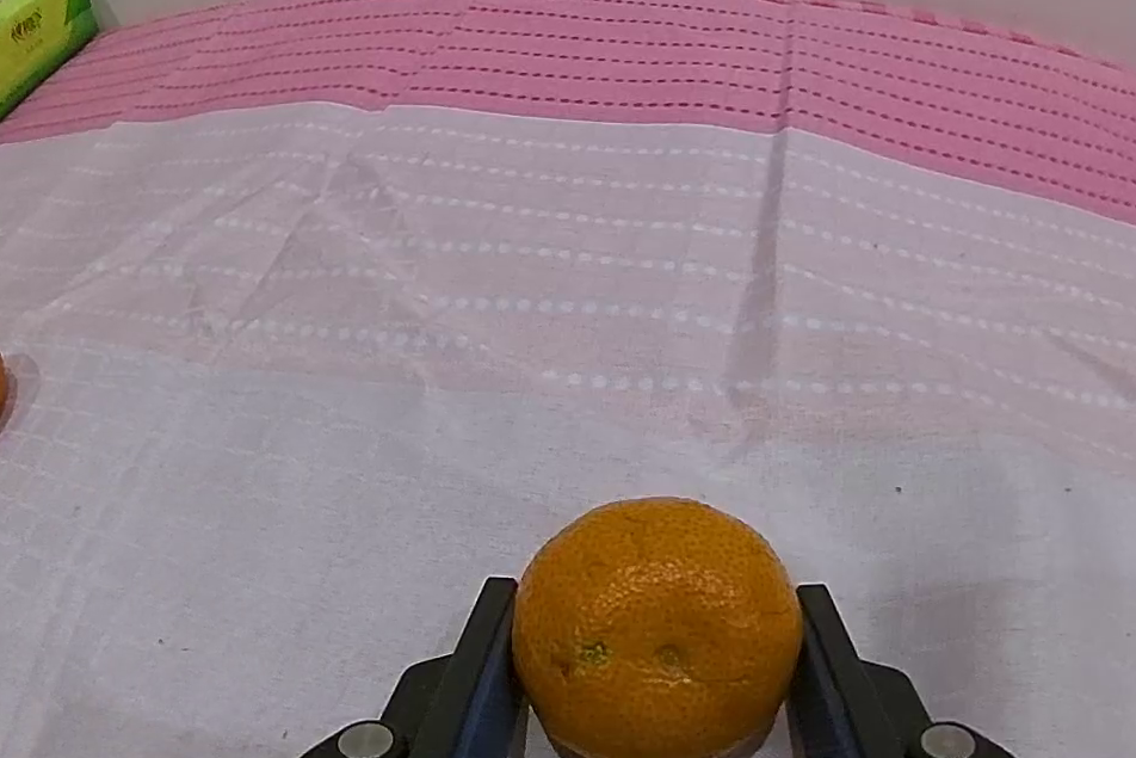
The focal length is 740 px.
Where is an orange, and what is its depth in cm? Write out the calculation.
Location: (658, 616)
Opposite edges: (513, 635), (801, 635)
Size in pixels = 801 - 513 = 288 px
True size ≈ 3.9 cm
Depth = focal length · true size / size in pixels = 740 · 3.9 / 288 = 10.0 cm
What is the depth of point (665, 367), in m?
0.16
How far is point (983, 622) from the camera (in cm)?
12.3
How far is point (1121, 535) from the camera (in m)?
0.14
